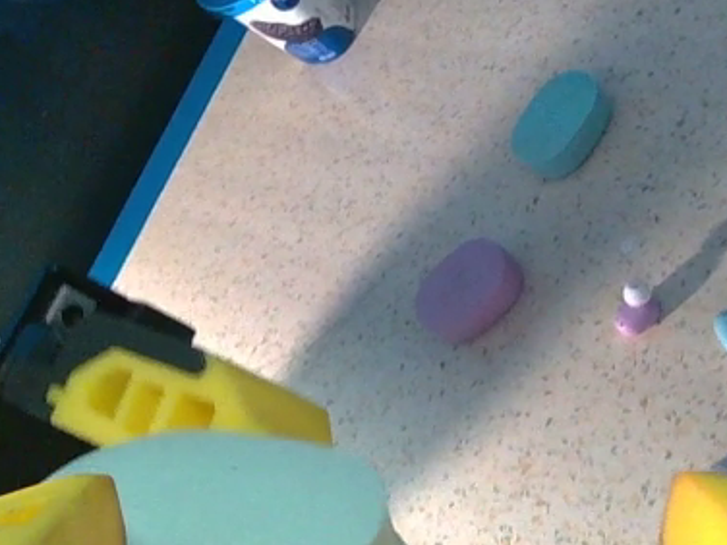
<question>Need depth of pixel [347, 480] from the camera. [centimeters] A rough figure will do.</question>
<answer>12 cm.</answer>
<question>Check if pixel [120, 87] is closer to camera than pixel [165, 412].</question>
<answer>No.</answer>
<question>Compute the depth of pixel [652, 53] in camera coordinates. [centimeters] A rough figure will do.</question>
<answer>41 cm.</answer>
